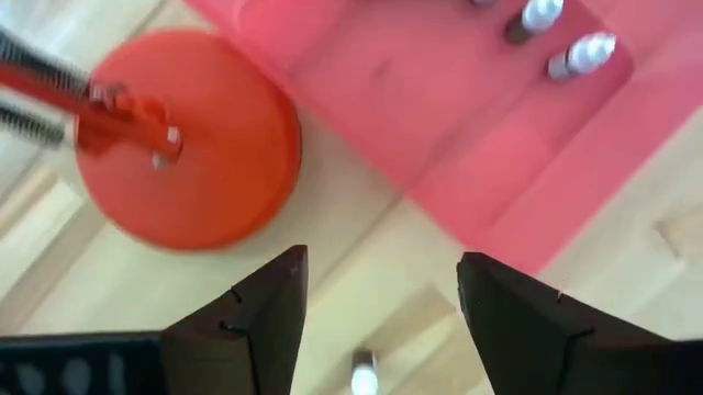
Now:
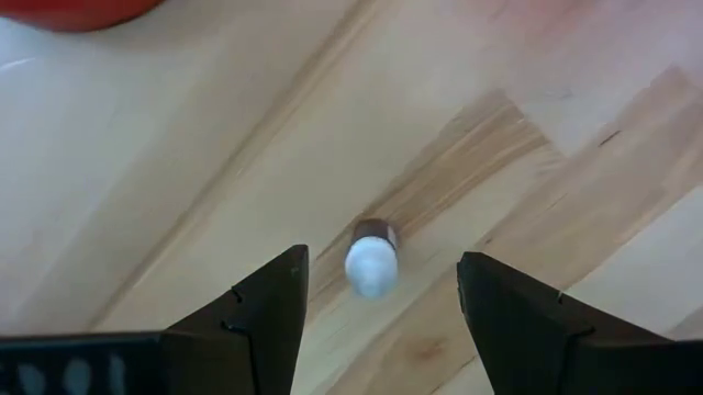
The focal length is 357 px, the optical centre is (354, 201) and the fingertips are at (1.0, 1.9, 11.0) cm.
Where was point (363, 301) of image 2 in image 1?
out of view
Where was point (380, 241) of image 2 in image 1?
[368, 368]
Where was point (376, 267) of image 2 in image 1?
[367, 383]
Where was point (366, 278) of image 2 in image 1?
[361, 389]
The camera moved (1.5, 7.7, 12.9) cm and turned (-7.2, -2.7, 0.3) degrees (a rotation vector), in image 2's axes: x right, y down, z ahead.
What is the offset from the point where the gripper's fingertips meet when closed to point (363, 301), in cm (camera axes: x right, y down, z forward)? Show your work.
In image 1: out of view, so can't triangulate
Estimated depth ~ 16.1 cm
Right of the camera = (x - centre x) * depth / focal length = (363 - 354) * 16.1 / 357 = 0.4 cm
Down from the camera = (y - centre y) * depth / focal length = (301 - 201) * 16.1 / 357 = 4.5 cm
Offset = (right, down, depth) - fingertips = (0.4, 4.5, 16.1) - (1.0, 1.9, 11.0) = (-0.6, 2.6, 5.1) cm
Between the fingers? no
